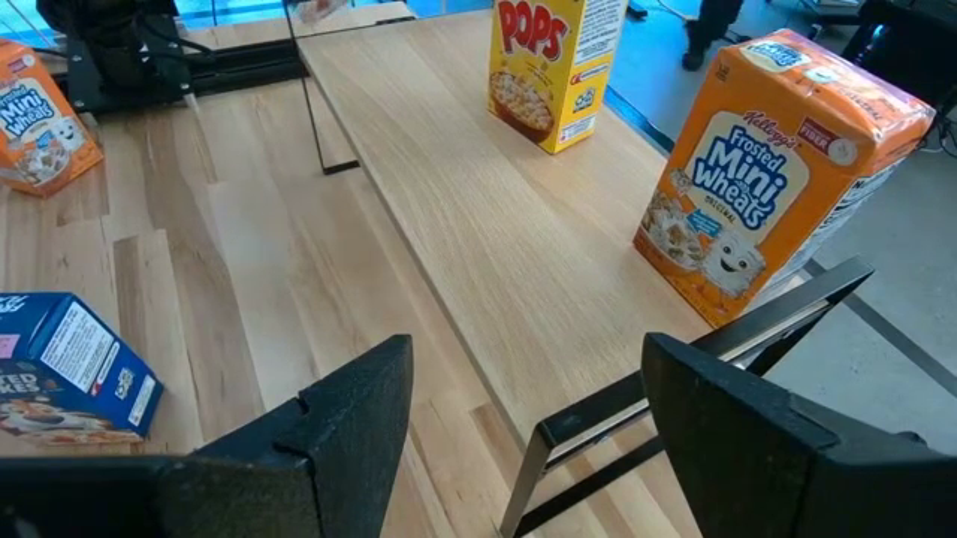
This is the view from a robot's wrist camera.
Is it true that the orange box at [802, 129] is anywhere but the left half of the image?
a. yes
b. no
a. yes
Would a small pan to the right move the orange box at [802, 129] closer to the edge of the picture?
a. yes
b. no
b. no
